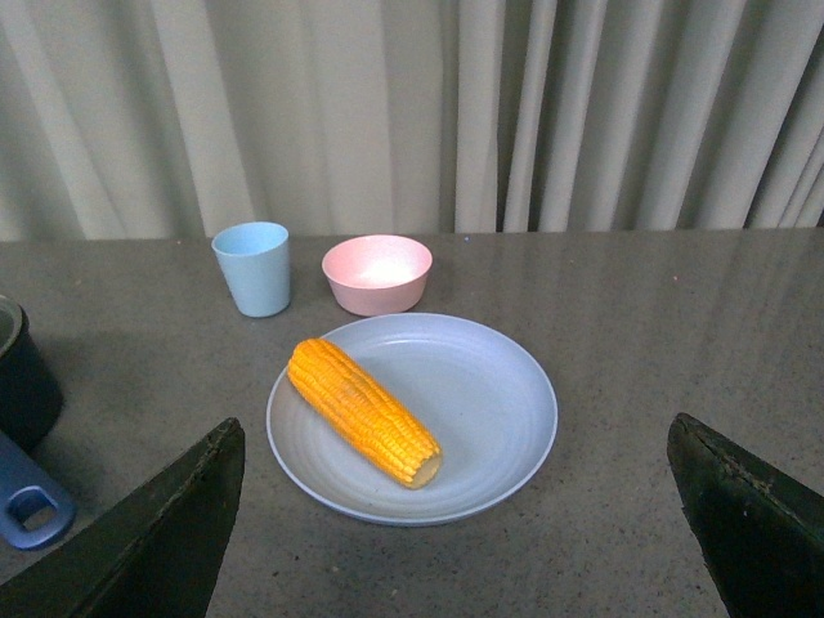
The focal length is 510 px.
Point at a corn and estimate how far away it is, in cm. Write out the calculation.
Pixel: (374, 421)
Endpoints: (341, 435), (386, 390)
Apparent span = sqrt((386 - 341)^2 + (435 - 390)^2) = 64 px
True span ≈ 4.6 cm
Depth = focal length * true span / apparent span = 510 * 4.6 / 64 = 36.7 cm
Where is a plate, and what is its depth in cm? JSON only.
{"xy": [465, 379], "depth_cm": 45.7}
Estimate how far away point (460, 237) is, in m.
0.728
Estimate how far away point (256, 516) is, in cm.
34.9
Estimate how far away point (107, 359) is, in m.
0.497
